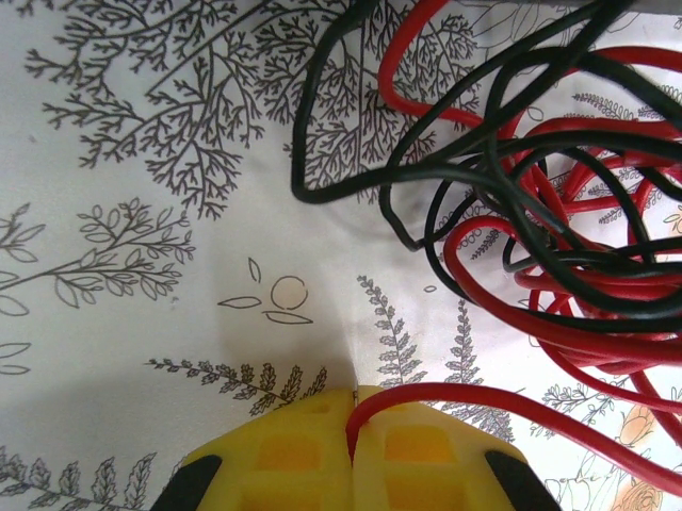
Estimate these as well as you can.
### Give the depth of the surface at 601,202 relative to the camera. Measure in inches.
4.3 in

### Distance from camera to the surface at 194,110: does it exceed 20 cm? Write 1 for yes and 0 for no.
0

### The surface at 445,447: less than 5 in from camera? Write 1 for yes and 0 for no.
1

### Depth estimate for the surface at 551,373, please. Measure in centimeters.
11.9 cm

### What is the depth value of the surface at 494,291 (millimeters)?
105 mm

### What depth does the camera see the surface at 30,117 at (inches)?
2.4 in

